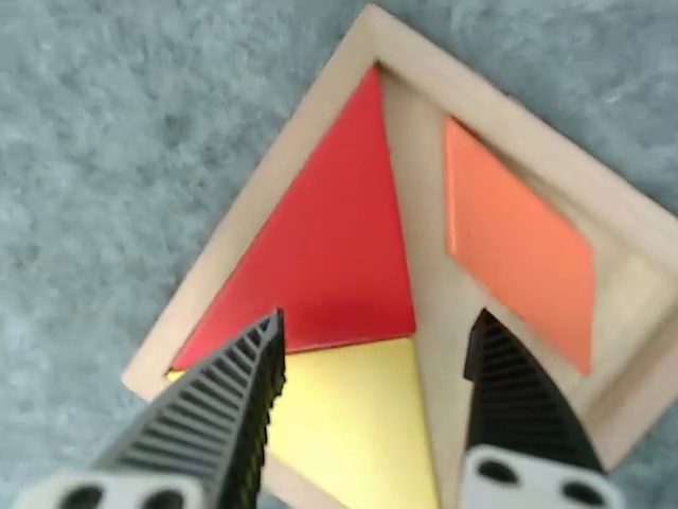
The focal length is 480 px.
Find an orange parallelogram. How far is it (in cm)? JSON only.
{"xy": [519, 249], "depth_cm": 11.9}
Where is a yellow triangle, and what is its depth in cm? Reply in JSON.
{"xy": [355, 415], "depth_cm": 12.9}
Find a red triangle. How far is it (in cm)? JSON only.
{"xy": [319, 244], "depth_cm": 12.3}
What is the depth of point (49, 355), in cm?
14.5
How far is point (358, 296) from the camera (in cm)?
12.4
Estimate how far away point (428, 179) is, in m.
0.126
